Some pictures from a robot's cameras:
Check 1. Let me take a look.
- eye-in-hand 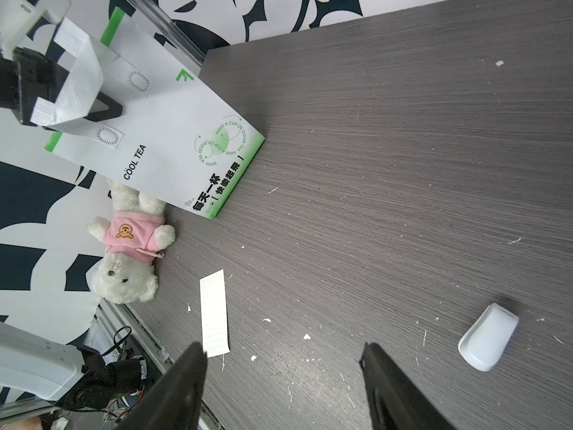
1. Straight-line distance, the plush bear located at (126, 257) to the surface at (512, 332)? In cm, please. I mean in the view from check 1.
66.6 centimeters
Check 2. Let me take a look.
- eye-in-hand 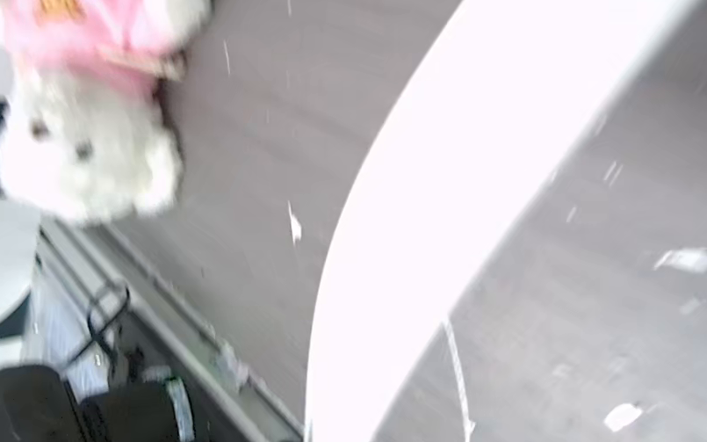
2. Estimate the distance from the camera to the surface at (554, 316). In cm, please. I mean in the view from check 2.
25.0 centimeters
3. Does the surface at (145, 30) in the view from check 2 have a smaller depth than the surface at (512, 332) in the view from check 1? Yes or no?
no
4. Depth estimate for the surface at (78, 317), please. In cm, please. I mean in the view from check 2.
56.9 centimeters
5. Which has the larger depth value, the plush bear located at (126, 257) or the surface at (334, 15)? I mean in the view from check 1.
the plush bear located at (126, 257)
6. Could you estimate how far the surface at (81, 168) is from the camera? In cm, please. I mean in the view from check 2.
40.5 centimeters
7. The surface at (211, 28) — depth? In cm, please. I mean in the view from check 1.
65.5 centimeters
